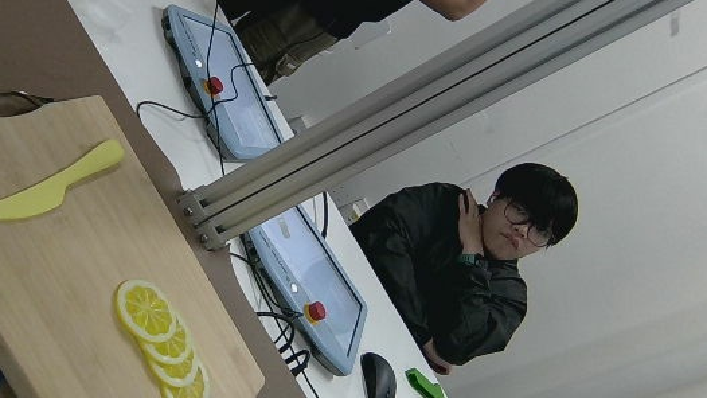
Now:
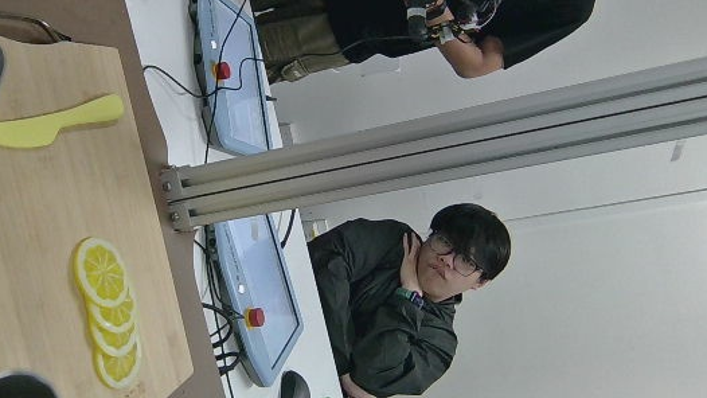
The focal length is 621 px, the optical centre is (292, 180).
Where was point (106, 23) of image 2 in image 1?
[85, 74]
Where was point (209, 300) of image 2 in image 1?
[265, 307]
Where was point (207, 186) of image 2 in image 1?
[226, 199]
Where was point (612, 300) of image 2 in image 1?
[670, 192]
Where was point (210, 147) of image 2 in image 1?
[224, 161]
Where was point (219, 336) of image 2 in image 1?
[285, 339]
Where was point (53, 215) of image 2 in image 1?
[83, 270]
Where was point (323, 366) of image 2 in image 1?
[400, 342]
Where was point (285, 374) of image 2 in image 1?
[363, 357]
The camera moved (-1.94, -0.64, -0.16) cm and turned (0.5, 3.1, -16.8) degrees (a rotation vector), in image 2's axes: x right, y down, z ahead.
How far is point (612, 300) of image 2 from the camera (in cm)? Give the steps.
Same point in image 1: (670, 192)
Lens distortion: small
With the camera's turn undone = (670, 192) rotated by (-0.5, -3.1, 16.8) degrees = (607, 298)
Shift in x = 607 − 612 = -5 px, too small to triangulate
Estimated depth ≈ 237.5 cm
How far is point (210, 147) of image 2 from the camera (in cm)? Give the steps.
Same point in image 1: (224, 161)
Lens distortion: small
With the camera's turn undone = (224, 161) rotated by (-0.5, -3.1, 16.8) degrees = (198, 142)
Shift in x = 198 − 210 = -12 px
Pixels from centre = 198 − 292 = -94 px
Depth = (focal length × move right − pixels from centre × move ahead) ÷ shift = (621 × (-1.94) − (-94) × (-0.16)) ÷ (-12) = (-1204.74 − 15.04) ÷ (-12) = -1219.78 ÷ (-12) = 101.6 cm
